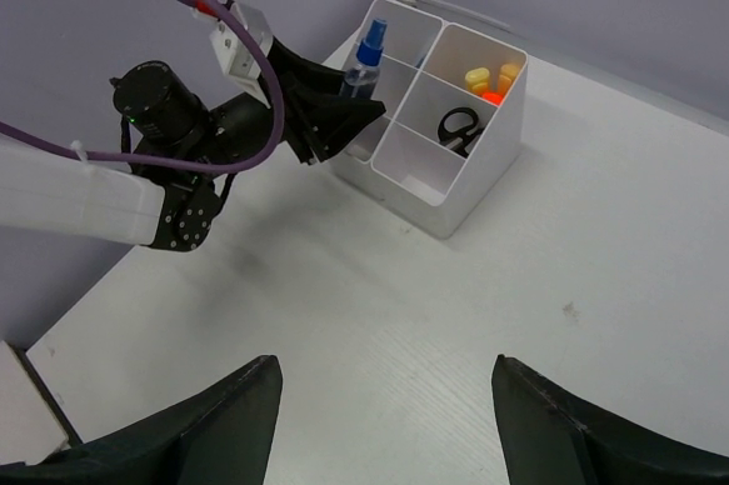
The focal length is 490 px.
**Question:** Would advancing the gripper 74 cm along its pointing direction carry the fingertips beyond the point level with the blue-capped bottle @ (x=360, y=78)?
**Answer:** Yep.

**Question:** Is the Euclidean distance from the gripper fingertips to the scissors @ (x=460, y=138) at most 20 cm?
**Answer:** Nope.

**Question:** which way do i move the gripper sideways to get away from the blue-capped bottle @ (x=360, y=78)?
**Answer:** right

